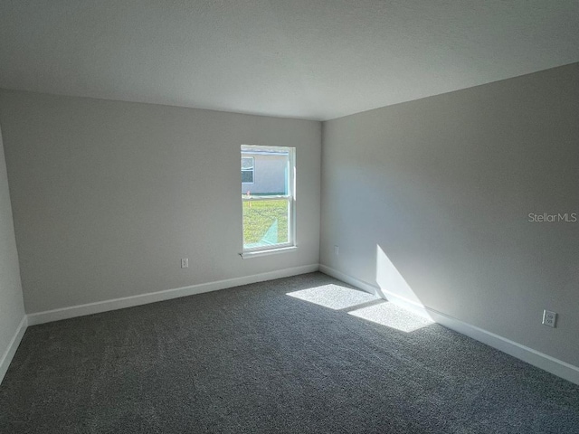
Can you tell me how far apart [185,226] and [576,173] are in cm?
363

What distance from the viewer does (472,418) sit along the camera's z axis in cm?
189

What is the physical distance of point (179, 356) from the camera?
252 centimetres

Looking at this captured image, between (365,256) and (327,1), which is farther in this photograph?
(365,256)

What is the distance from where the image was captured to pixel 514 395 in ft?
6.81

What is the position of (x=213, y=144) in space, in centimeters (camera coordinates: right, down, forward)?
(-93, -89, 377)

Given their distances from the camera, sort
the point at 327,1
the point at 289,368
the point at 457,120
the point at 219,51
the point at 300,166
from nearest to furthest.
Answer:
the point at 327,1 → the point at 219,51 → the point at 289,368 → the point at 457,120 → the point at 300,166

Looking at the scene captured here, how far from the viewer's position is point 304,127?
4379mm

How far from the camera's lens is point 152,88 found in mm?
2766

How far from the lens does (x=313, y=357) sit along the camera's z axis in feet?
8.27

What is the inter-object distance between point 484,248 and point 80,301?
3.98 metres

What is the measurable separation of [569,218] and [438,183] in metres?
1.04

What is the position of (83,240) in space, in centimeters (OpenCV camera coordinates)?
(-213, 24, 320)

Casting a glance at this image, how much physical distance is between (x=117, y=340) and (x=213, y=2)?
9.08 feet

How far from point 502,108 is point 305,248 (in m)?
2.93

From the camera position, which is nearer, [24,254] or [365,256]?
[24,254]

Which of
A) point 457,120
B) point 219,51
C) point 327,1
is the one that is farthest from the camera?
point 457,120

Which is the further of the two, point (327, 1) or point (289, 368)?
point (289, 368)

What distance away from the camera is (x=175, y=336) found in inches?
112

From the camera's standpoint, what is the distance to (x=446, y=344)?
2701 mm

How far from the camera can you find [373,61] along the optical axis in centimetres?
213

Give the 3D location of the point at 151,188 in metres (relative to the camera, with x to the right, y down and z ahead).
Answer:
(-1.55, -0.32, 3.47)

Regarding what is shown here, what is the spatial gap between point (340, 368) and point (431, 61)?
2.33 metres
